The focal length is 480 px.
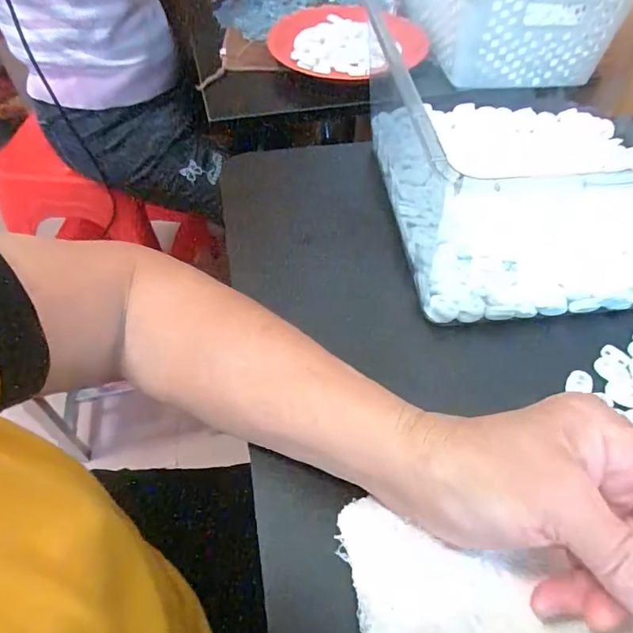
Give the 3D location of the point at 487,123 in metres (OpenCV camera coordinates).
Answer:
(0.177, -0.200, 0.500)

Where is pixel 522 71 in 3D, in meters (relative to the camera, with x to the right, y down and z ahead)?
(0.240, -0.285, 0.560)

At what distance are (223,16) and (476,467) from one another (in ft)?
2.436

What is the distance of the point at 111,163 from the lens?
0.814 m

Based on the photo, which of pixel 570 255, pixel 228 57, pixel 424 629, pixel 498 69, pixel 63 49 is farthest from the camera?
pixel 63 49

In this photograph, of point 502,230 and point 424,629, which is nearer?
point 424,629

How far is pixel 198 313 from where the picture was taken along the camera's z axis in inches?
11.51

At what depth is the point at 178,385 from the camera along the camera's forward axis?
0.285 meters

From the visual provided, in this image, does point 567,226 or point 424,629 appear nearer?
point 424,629

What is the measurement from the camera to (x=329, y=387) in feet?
0.832

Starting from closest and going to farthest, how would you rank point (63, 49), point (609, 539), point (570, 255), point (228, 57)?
point (609, 539)
point (570, 255)
point (228, 57)
point (63, 49)

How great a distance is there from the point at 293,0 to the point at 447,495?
767 millimetres

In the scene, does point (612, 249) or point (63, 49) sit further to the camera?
point (63, 49)

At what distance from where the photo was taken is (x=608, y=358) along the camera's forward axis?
34.7 cm

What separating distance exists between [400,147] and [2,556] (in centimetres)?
41.9

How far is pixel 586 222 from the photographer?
38.9 centimetres

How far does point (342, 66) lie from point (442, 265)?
0.346m

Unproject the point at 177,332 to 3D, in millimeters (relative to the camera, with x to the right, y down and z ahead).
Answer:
(-83, 9, 289)

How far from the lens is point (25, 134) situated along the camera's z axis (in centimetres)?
173.1

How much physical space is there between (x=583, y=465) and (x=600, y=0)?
1.743 feet

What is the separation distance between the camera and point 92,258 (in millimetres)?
303

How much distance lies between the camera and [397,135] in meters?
0.469

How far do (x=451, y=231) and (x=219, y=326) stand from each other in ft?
0.687
